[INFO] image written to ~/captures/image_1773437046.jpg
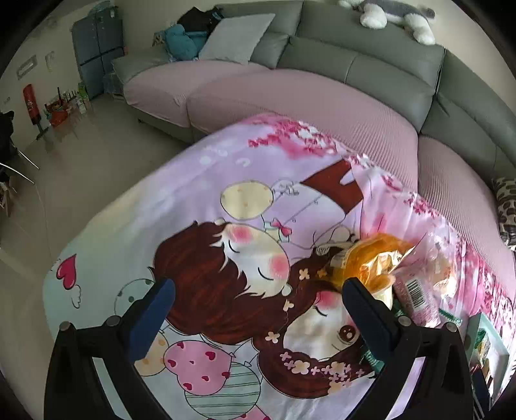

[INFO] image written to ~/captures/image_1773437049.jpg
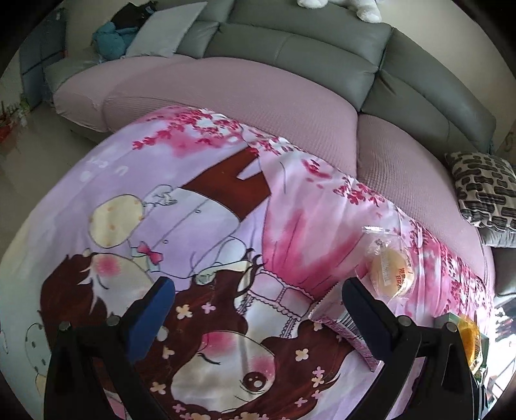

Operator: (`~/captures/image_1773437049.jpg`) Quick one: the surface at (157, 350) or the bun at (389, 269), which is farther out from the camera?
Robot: The bun at (389, 269)
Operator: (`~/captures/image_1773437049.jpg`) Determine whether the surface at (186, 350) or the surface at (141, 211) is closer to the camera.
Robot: The surface at (186, 350)
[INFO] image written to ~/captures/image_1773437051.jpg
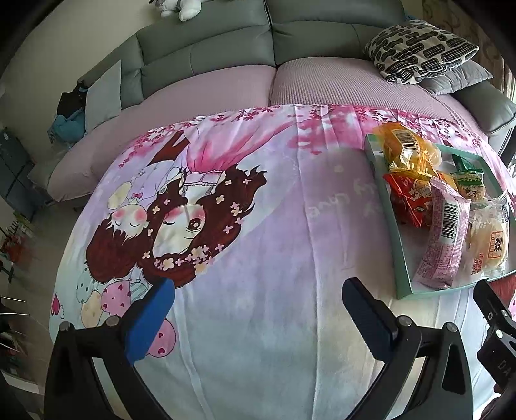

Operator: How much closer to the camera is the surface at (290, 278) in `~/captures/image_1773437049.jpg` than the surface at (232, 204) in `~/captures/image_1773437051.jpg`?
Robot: 2.8 inches
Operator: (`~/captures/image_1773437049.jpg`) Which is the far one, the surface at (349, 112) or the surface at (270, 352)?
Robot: The surface at (349, 112)
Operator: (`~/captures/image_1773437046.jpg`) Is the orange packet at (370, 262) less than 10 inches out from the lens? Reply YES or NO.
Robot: YES
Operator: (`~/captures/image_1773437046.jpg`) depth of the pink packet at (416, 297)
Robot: 6.4 inches
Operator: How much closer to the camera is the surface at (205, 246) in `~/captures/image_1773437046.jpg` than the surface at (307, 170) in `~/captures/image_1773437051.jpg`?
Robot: 1.8 inches
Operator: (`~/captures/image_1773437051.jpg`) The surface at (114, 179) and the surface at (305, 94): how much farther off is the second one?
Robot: 2.6 inches
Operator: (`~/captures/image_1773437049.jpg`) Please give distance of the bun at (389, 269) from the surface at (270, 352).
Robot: 5.5 inches
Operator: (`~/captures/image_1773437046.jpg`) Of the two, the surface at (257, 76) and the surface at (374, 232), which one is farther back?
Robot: The surface at (257, 76)
